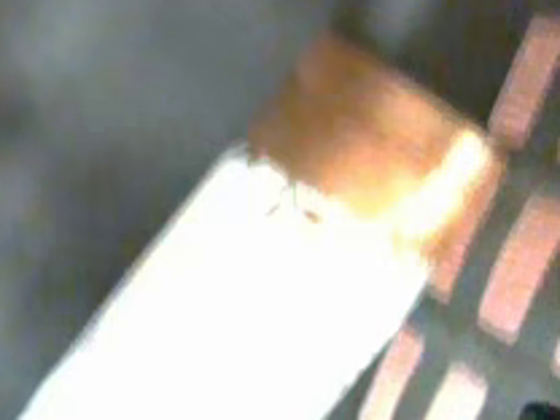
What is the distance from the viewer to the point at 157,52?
0.671 feet

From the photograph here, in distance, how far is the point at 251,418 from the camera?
0.183m

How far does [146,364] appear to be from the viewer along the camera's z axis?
189 millimetres

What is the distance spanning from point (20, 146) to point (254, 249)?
6.3 cm

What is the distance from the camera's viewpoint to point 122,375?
0.192m

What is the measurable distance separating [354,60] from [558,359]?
6.9 cm

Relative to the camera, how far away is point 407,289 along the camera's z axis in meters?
0.185

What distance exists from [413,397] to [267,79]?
7.8cm

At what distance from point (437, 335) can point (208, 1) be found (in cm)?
9.0

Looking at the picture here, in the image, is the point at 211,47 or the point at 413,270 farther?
the point at 211,47

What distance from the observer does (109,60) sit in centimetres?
20.2

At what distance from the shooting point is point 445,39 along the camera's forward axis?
21.9 centimetres

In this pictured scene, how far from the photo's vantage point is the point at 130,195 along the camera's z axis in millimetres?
208

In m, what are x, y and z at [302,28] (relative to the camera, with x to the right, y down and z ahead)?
(0.005, -0.043, 0.211)

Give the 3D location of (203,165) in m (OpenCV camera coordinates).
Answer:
(-0.019, -0.011, 0.210)

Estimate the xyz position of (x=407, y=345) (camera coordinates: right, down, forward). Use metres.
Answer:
(0.027, 0.030, 0.206)

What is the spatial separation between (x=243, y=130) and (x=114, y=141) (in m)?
0.031

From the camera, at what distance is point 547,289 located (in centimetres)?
18.2

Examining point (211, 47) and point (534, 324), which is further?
point (211, 47)

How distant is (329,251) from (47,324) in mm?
73
